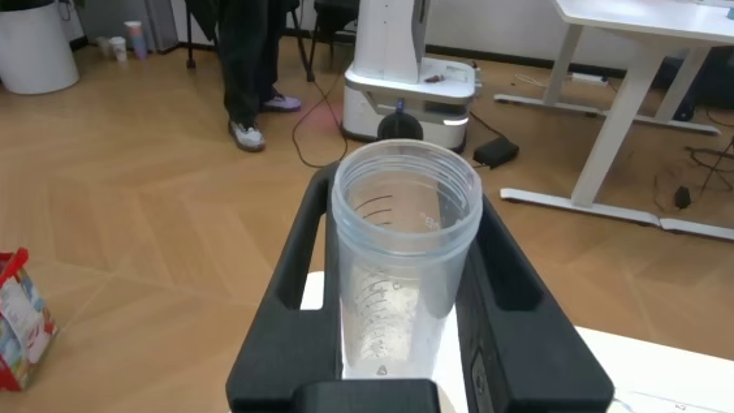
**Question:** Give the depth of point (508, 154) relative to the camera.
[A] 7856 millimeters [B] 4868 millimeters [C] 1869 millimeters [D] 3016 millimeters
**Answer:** [C]

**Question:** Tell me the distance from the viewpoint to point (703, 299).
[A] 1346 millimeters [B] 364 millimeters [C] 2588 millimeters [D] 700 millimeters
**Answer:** [A]

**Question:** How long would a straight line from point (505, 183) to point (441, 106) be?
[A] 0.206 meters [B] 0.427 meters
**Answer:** [B]

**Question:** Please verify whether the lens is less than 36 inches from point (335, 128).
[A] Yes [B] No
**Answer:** [B]

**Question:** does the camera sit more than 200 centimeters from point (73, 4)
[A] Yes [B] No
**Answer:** [A]

